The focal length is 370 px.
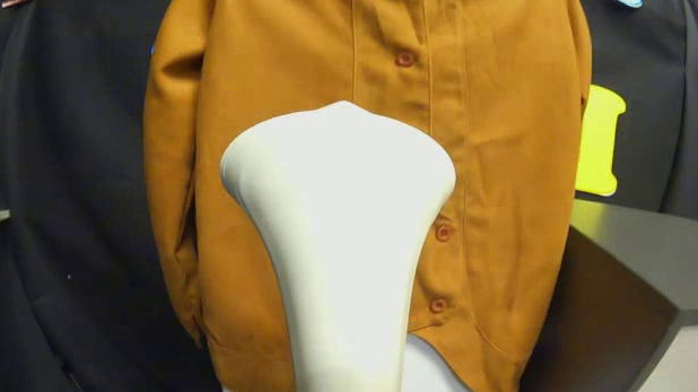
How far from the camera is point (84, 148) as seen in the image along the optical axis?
0.660 meters

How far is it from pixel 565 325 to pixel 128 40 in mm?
923

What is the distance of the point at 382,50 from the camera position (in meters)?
0.300

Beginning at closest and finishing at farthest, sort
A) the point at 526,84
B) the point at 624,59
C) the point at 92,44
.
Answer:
the point at 526,84 → the point at 92,44 → the point at 624,59

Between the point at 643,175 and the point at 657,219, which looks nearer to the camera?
the point at 657,219

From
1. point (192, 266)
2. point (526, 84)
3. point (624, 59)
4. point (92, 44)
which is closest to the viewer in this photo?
point (526, 84)

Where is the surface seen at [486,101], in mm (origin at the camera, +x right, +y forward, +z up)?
(119, 304, 101)

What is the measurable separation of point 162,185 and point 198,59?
0.453ft

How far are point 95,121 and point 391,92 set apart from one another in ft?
2.223

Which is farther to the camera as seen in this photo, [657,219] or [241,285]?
[657,219]

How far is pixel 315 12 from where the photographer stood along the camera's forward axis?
29.6cm

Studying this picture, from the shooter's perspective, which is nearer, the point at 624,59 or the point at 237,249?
the point at 237,249

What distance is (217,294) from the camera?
31.8 centimetres

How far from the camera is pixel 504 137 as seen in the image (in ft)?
1.008

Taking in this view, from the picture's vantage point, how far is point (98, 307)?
767 millimetres

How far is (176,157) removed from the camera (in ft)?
1.016

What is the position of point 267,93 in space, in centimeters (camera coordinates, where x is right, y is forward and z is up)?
(-6.8, 30.0, 10.2)

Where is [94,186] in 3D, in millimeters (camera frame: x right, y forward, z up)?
(-559, 682, 51)

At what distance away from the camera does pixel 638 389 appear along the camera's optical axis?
0.168 m

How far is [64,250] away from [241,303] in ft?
2.359

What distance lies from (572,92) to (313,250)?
32.0 cm

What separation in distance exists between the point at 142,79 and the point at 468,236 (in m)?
0.699

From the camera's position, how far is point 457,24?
11.62 inches
